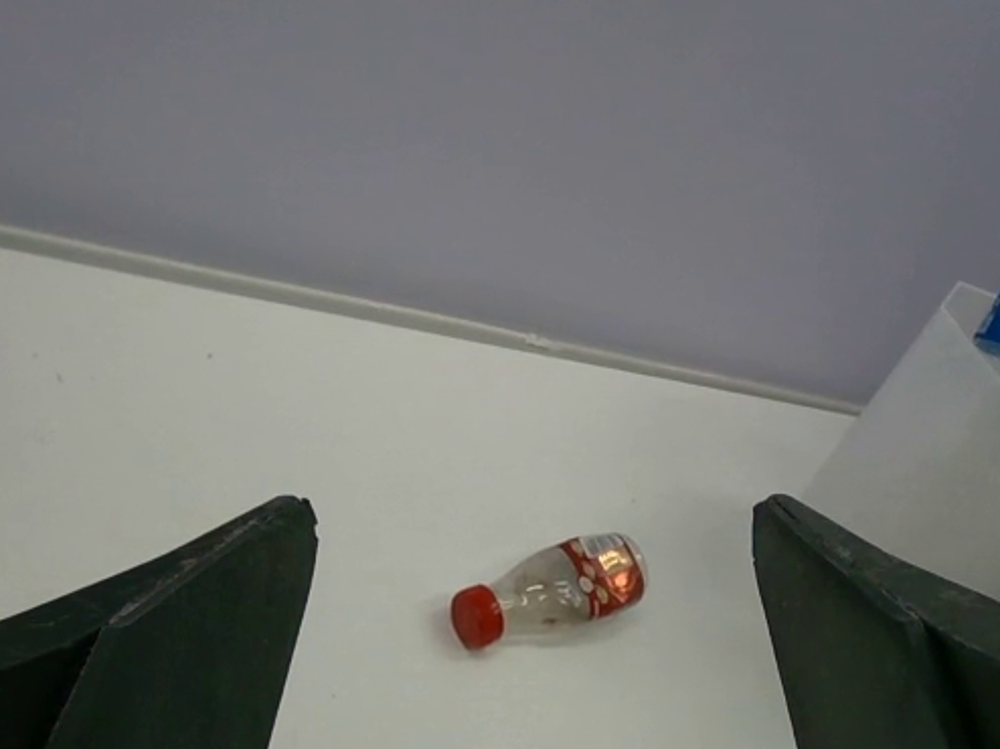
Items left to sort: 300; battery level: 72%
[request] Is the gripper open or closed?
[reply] It is open.
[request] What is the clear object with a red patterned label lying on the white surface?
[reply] It is a small plastic bottle.
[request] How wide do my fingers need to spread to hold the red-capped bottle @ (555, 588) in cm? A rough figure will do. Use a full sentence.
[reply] The estimated width of the red-capped bottle @ (555, 588) is 5 centimeters.
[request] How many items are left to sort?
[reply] There are 300 items left to sort.
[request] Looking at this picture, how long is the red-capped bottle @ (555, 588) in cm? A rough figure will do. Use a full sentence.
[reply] The actual length of the red-capped bottle @ (555, 588) is close to 15 centimeters.
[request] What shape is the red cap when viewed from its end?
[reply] Round.
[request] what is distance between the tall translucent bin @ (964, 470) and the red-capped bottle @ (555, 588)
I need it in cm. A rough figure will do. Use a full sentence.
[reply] The distance of the tall translucent bin @ (964, 470) from the red-capped bottle @ (555, 588) is about 29 centimeters.
